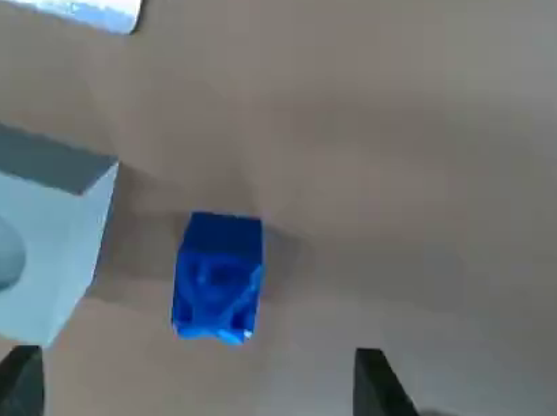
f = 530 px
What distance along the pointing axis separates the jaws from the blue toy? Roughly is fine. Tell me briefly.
Around 12 cm forward.

